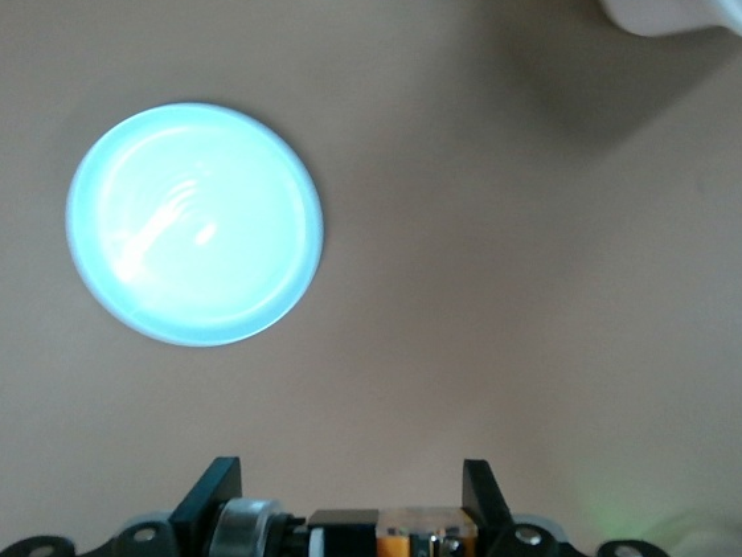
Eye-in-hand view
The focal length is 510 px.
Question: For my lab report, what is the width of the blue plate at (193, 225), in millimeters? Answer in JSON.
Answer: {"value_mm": 188}

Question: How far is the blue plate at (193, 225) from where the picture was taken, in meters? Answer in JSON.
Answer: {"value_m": 0.402}

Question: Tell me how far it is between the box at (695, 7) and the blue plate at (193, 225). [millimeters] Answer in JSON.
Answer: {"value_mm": 377}

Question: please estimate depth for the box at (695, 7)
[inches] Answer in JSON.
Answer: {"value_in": 12.7}

